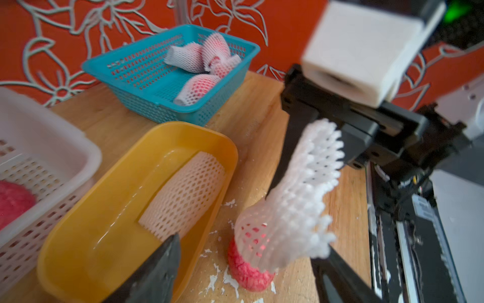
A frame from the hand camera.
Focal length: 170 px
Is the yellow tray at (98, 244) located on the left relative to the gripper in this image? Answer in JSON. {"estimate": true}
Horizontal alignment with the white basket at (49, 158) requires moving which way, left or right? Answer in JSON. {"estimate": "left"}
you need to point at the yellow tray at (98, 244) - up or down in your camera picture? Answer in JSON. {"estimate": "down"}
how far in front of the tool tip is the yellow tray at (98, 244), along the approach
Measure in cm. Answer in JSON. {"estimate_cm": 8.2}
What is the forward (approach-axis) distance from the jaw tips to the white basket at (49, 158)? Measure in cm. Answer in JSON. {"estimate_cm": 18.6}
